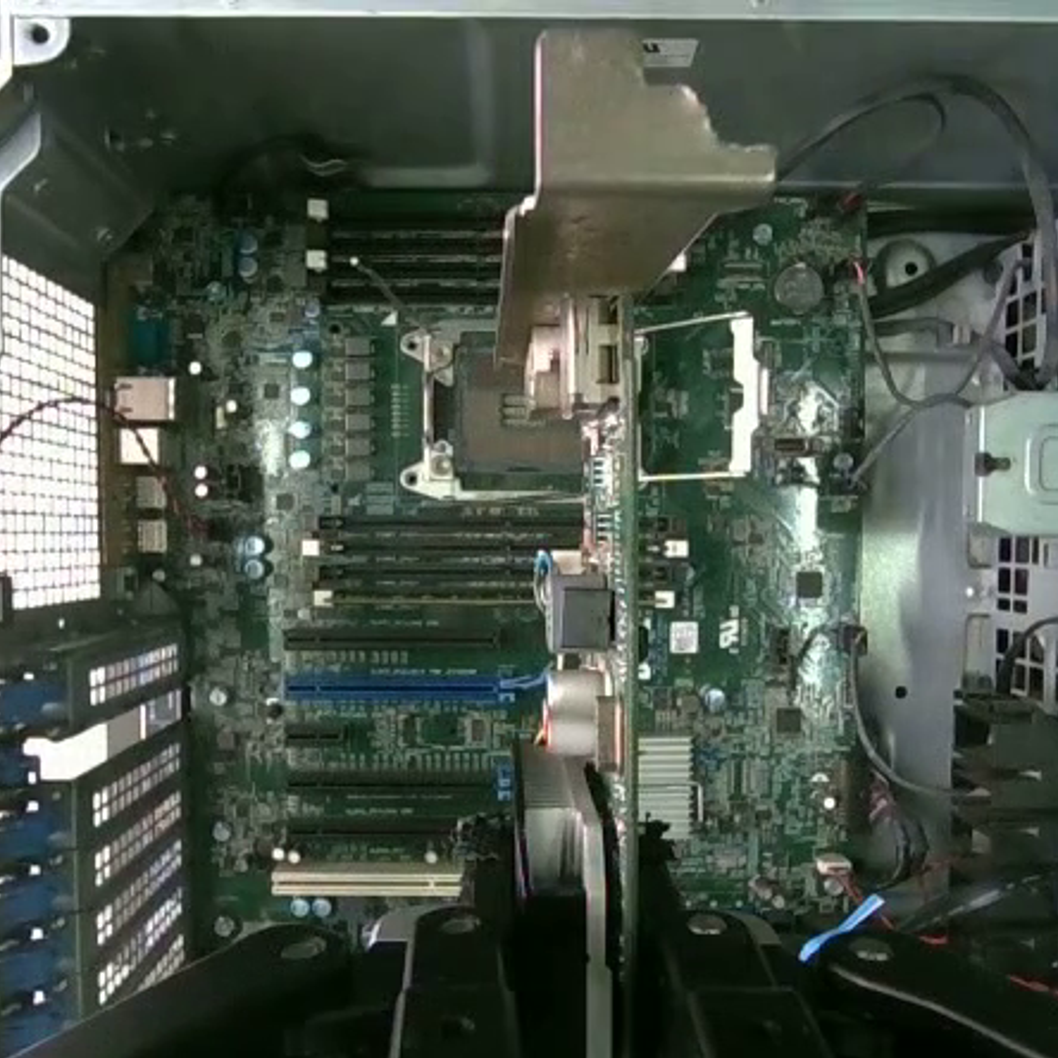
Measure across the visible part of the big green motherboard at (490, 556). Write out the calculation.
True size: about 29.6 cm
Opposite edges: (154, 569), (857, 543)
Size in pixels = sqrt((857 - 154)^2 + (569 - 543)^2) = 703 px
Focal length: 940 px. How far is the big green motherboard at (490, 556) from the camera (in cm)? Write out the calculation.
Distance from the camera = focal length * true size / size in pixels = 940 * 29.6 / 703 = 39.6 cm
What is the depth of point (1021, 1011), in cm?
8.9
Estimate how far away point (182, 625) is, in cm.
39.7
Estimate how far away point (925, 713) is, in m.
0.41
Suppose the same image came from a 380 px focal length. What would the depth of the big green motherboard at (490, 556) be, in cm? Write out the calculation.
Distance from the camera = focal length * true size / size in pixels = 380 * 29.6 / 703 = 16.0 cm
